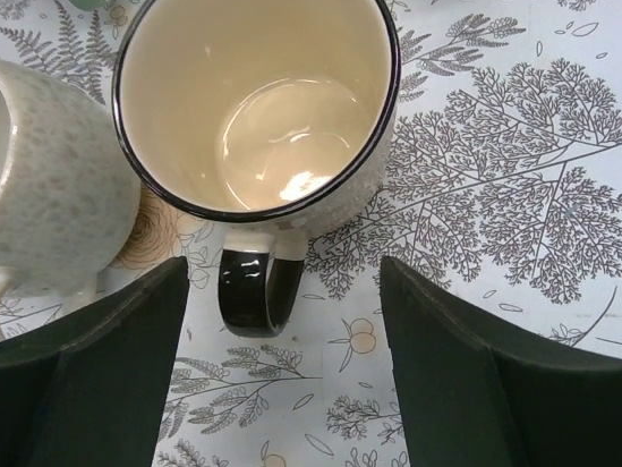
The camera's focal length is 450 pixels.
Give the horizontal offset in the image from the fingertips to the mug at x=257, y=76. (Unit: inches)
Probably 0.5 in left.
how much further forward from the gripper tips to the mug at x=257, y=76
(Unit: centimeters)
About 9.7 cm along the axis.
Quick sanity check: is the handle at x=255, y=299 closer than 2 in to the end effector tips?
Yes.
